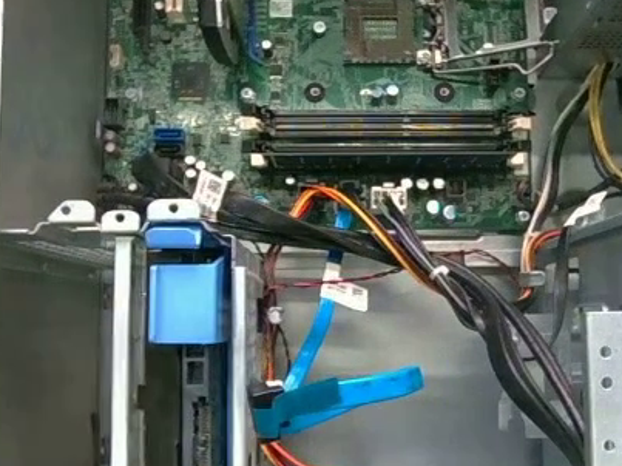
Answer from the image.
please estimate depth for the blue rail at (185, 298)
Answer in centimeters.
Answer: 20.4
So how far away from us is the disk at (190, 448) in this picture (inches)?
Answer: 7.9
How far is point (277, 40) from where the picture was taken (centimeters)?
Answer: 36.4
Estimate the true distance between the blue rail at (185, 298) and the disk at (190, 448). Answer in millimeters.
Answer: 50
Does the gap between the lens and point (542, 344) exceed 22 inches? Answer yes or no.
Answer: No
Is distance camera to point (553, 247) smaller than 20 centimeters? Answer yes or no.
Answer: No
